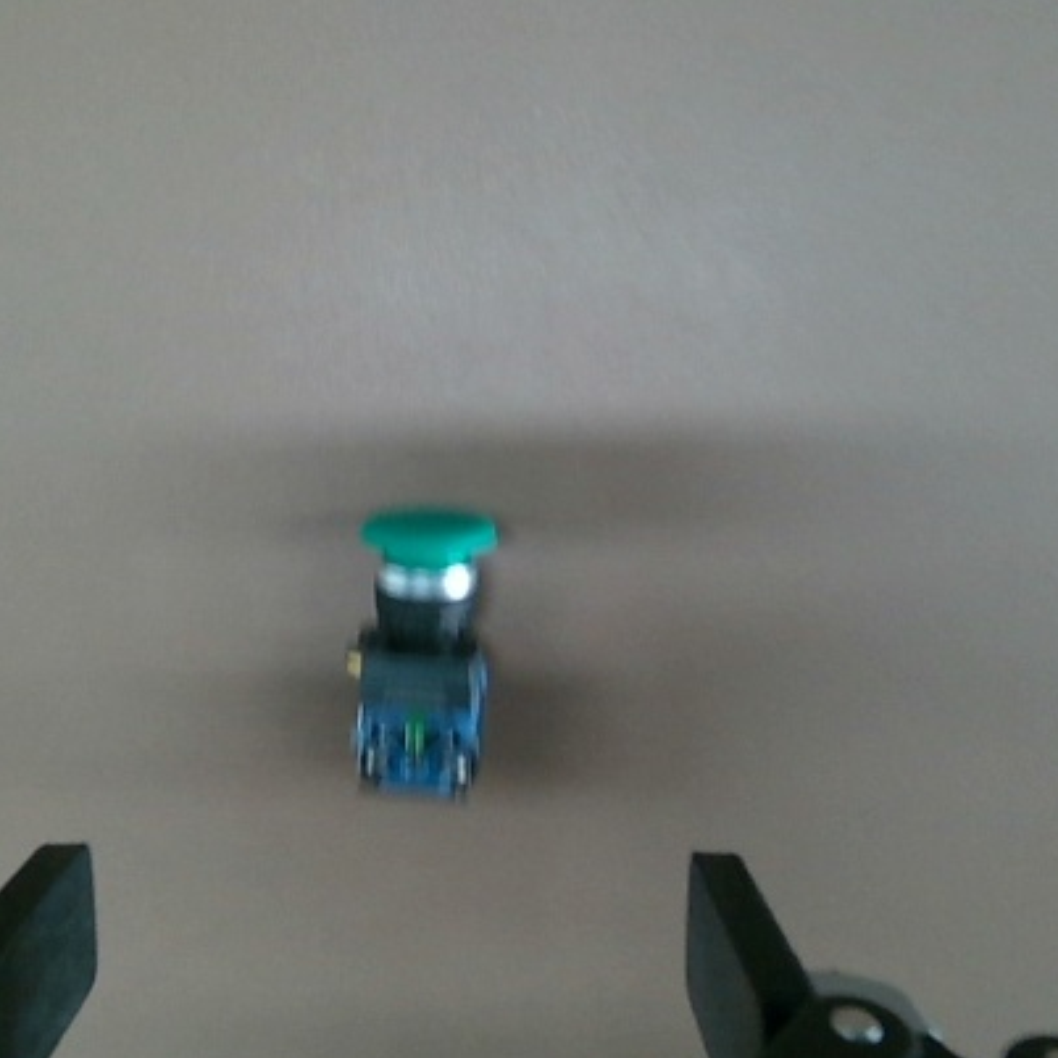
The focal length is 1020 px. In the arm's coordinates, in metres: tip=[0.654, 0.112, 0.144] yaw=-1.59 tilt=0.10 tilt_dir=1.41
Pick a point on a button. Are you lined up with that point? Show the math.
Button: pixel (419, 646)
Spot straight below the gripper: (466, 677)
Offset right in the image ≈ -0.014 m
Offset up in the image ≈ 0.009 m
Image right, in the arm's axes = (cos(yaw), sin(yaw)) = (cos(-1.59), sin(-1.59)) = (-0.019, -1.000)
Image up, in the arm's axes = (-sin(yaw), cos(yaw)) = (1.000, -0.019)
Move = offset right × image right + offset up × image up = -0.014 × (-0.019, -1.000) + 0.009 × (1.000, -0.019) = (0.009, 0.014) m
Target = tip + move = (0.654, 0.112) + (0.009, 0.014) = (0.663, 0.126) m
Length of the move = √(0.009² + 0.014²) = 0.017 m
Lined up (within 0.02 m)? 0.017 < 0.02, so yes
